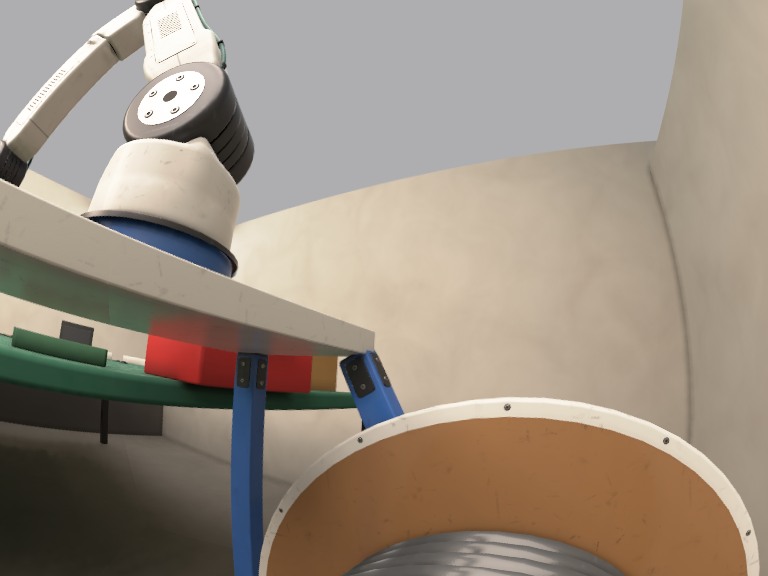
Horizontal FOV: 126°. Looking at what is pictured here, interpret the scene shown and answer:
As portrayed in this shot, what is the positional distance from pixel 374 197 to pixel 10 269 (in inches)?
96.75

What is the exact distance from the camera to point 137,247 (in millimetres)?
163

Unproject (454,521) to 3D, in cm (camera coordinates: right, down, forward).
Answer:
(6.1, 20.4, 25.4)

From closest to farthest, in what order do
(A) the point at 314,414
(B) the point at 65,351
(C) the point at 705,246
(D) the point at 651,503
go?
(D) the point at 651,503
(B) the point at 65,351
(C) the point at 705,246
(A) the point at 314,414

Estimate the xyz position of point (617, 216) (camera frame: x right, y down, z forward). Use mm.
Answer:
(1344, -412, 1678)

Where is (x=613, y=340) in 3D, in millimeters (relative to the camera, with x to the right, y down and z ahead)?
(1195, 273, 1540)

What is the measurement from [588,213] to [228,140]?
1998mm

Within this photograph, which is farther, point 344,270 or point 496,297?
point 344,270

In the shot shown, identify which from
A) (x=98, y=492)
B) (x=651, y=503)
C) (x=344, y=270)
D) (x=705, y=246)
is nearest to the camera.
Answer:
(x=651, y=503)

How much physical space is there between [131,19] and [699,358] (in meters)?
2.28

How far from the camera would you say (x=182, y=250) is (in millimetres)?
243

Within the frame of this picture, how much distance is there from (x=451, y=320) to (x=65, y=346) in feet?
5.98

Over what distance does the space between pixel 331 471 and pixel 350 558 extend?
0.324ft

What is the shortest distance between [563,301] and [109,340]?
12.437 feet

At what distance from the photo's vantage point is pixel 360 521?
290 mm

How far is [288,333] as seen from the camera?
0.28 m

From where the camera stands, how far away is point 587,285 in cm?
167.8

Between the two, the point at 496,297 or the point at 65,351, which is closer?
the point at 65,351

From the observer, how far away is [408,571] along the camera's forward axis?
184 millimetres

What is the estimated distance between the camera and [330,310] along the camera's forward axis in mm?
2390

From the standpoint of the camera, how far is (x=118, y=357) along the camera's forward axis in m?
2.73

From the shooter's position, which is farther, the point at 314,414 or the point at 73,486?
the point at 314,414

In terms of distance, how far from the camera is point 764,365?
24.94 inches
